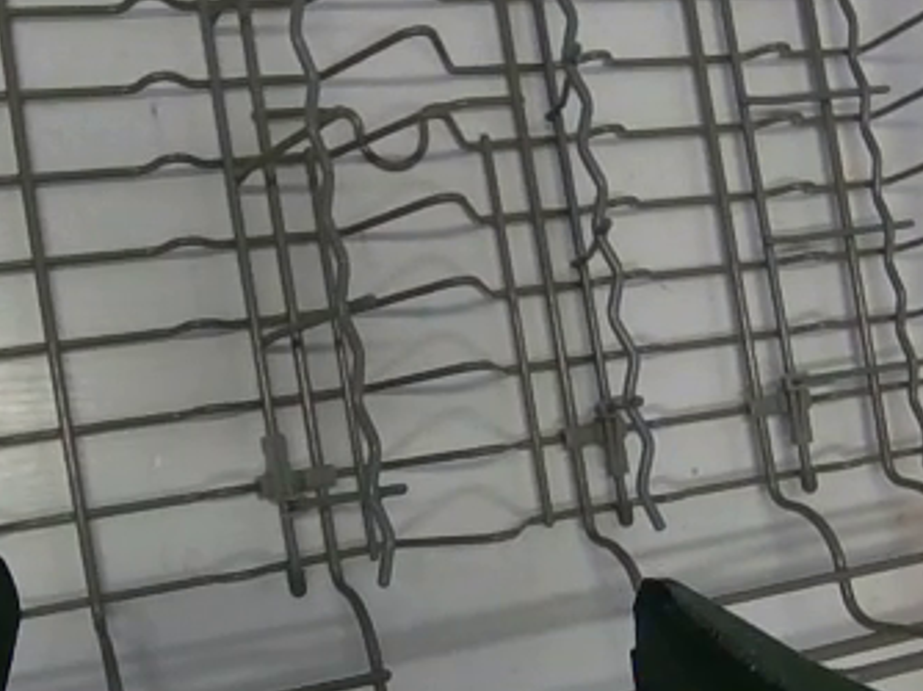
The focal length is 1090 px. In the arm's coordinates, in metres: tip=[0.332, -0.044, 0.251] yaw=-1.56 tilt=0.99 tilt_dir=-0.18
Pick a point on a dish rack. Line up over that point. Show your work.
Dish rack: pixel (352, 233)
Where the gripper would land: (156, 571)
Offset right in the image: about 0.066 m
Offset up in the image: about 0.125 m
Image right, in the arm's axes = (cos(yaw), sin(yaw)) = (cos(-1.56), sin(-1.56)) = (0.011, -1.000)
Image up, in the arm's axes = (-sin(yaw), cos(yaw)) = (1.000, 0.011)
Move = offset right * image right + offset up * image up = 0.066 * (0.011, -1.000) + 0.125 * (1.000, 0.011) = (0.126, -0.065) m
Goal = tip + move = (0.332, -0.044) + (0.126, -0.065) = (0.458, -0.109) m
Distance to move = sqrt(0.126^2 + (-0.065)^2) = 0.142 m
Lined up before the move (within 0.02 m)? 0.142 >= 0.02, so no
